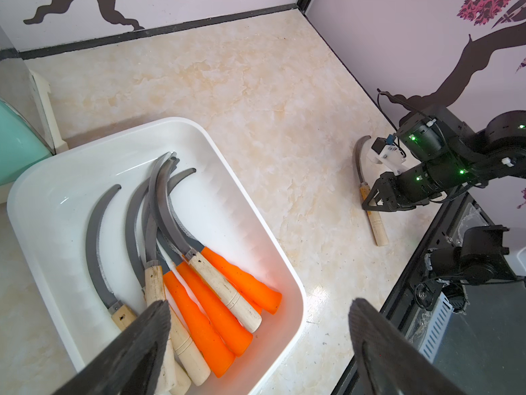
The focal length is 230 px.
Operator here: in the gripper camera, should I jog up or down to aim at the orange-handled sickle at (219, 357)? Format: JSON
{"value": "down"}
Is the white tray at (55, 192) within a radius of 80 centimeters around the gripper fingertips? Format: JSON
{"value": true}
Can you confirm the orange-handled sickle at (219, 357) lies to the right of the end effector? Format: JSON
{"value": false}
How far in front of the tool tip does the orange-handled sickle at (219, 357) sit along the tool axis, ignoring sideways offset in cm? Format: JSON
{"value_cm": 10.7}
